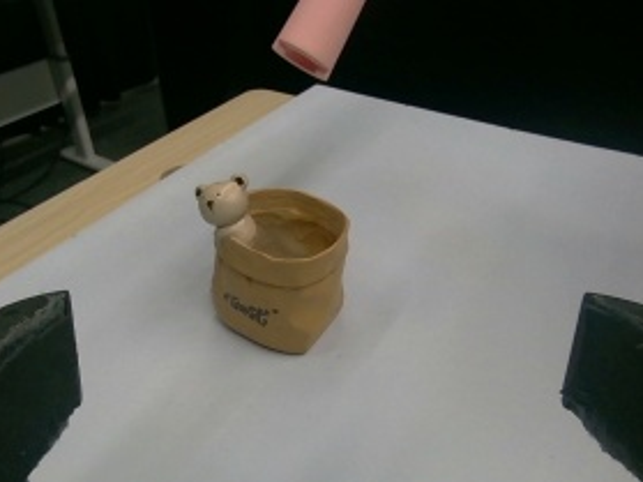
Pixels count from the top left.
For this image, determine the depth of the small brown bag near column 277, row 291.
[A] 40.6 centimeters
[B] 58.9 centimeters
[C] 28.0 centimeters
[C] 28.0 centimeters
Does the small brown bag near column 277, row 291 measure wider than 5.7 centimeters across?
[A] Yes
[B] No
[A] Yes
how far is it the small brown bag near column 277, row 291 to the tiny cream bear near column 224, row 197
[A] 9.4 centimeters
[B] 5.9 centimeters
[C] 23.6 centimeters
[D] 14.9 centimeters
[B] 5.9 centimeters
Find the depth of the tiny cream bear near column 224, row 197.
[A] 14.7 centimeters
[B] 49.6 centimeters
[C] 27.0 centimeters
[C] 27.0 centimeters
